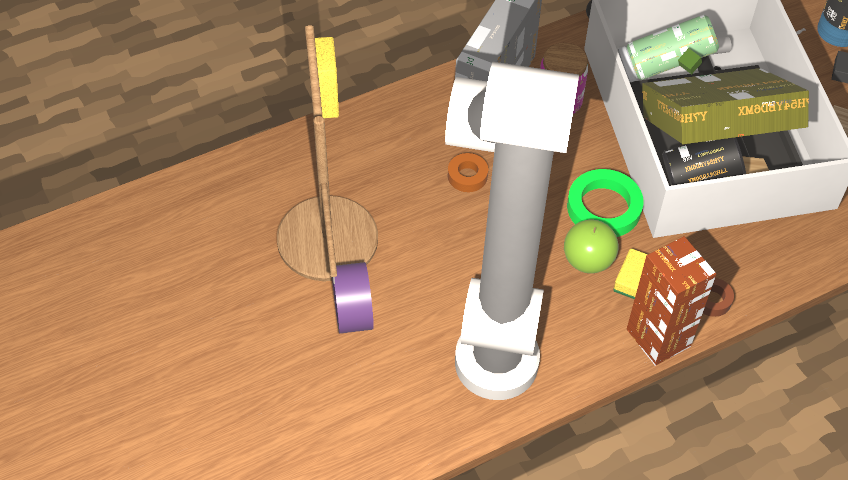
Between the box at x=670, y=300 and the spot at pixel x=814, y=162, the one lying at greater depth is the spot at pixel x=814, y=162.
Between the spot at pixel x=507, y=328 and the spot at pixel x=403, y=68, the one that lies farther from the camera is the spot at pixel x=403, y=68.
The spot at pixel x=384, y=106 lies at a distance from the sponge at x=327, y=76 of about 0.27m.
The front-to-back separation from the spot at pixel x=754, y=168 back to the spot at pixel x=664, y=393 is 0.86m.
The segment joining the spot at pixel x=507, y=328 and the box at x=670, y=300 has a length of 0.22m.
